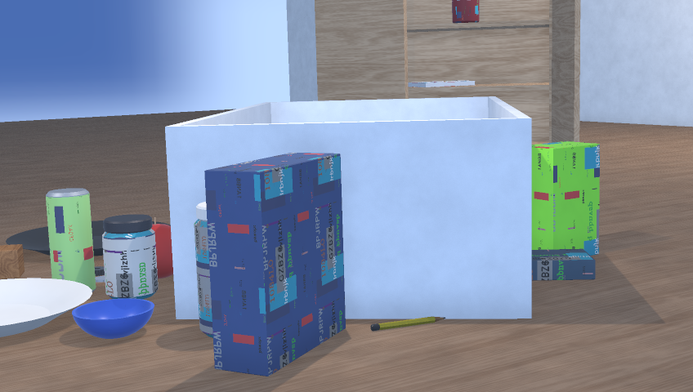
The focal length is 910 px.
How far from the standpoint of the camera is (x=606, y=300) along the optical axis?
107.1 centimetres

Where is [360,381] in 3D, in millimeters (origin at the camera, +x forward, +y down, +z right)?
(821, 167, 13)

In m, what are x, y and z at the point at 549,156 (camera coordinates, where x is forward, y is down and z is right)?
(1.255, -0.054, 0.279)

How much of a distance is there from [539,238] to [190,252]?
1.694 feet

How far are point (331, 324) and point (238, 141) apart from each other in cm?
22.6

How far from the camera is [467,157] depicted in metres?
0.985

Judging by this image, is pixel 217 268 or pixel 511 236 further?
pixel 511 236

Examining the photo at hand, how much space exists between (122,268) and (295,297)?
0.329 m

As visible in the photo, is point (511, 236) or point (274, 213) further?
point (511, 236)

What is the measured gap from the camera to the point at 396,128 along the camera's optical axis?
988 mm

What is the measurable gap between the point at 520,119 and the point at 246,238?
0.334 metres

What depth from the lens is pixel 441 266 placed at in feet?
3.298

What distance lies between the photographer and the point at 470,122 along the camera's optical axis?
979mm

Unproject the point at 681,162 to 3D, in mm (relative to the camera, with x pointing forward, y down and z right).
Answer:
(2407, -89, 881)

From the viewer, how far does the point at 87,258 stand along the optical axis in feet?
3.805

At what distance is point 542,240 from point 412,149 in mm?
375

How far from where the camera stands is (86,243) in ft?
3.798

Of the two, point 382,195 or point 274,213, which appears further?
point 382,195

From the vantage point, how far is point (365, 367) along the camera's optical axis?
2.816ft

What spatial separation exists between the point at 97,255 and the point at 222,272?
2.049 feet

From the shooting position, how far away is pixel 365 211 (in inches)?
39.55
